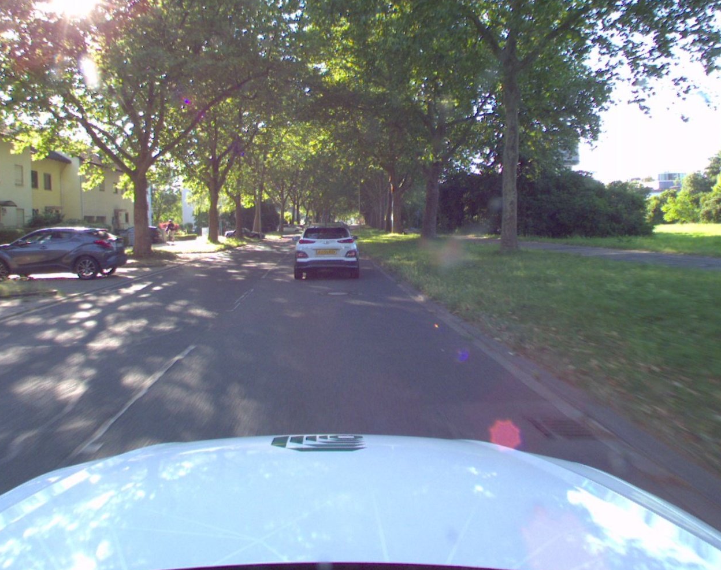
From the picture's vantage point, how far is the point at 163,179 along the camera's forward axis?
28.7m

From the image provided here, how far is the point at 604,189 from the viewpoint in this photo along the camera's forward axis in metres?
42.9

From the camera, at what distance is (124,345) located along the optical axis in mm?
7046

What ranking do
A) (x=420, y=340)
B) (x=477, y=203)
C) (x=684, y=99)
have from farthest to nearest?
1. (x=477, y=203)
2. (x=684, y=99)
3. (x=420, y=340)

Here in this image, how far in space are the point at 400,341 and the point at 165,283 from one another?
9.27 metres

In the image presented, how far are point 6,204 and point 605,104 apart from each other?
111 feet

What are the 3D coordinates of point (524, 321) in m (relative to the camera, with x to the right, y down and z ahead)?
(2.16, 0.44, 7.92)

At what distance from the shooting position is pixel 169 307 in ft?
34.2

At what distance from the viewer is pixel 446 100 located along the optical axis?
27.0 meters

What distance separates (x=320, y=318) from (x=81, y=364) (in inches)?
154

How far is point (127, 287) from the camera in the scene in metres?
13.8

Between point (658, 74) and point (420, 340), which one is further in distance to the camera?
point (658, 74)

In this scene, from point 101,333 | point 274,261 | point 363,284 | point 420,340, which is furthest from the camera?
point 274,261

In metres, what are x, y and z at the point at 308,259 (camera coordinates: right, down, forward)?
(-1.42, -0.69, 14.63)

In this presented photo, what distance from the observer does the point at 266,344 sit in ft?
23.6

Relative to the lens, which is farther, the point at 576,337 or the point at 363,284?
the point at 363,284

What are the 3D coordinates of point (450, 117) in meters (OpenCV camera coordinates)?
(5.51, -10.49, 35.02)

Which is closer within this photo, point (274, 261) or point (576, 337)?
point (576, 337)

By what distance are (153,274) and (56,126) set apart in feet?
36.3

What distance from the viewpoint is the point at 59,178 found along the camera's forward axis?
135 ft

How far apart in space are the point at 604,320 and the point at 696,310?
1265 millimetres

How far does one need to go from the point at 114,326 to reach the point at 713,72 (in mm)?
20394

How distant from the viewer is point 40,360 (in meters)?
6.34
